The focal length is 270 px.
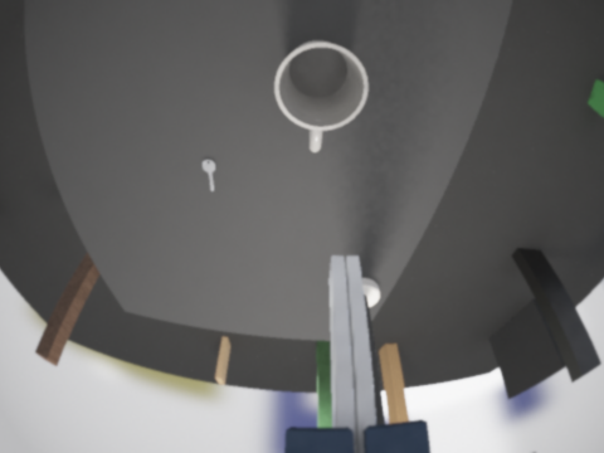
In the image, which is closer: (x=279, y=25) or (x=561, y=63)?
(x=279, y=25)

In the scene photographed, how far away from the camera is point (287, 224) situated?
403 millimetres

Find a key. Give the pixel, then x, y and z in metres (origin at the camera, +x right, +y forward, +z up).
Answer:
(209, 169), at (-0.125, 0.337, 0.076)

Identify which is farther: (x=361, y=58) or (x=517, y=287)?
(x=517, y=287)

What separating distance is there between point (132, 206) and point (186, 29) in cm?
29.2

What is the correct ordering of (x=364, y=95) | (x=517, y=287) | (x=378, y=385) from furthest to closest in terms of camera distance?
(x=517, y=287), (x=378, y=385), (x=364, y=95)

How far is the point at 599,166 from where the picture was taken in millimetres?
991

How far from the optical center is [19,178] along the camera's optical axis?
1186 mm

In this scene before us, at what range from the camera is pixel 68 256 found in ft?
5.657

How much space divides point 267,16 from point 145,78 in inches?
6.50

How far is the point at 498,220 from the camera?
4.473 feet

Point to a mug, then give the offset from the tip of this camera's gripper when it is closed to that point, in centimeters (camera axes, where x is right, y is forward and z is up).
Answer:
(318, 86), offset (0.3, 17.4, 16.9)

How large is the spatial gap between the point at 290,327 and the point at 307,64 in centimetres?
56.3

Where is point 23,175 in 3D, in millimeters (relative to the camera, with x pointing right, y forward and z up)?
(-2085, 1175, 373)

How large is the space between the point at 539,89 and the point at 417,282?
58.20 inches

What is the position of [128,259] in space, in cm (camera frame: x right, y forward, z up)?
(-36.4, 47.6, -6.9)

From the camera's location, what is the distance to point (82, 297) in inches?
35.11

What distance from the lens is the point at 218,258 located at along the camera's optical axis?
1.505ft

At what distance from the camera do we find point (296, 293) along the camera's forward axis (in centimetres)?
52.2
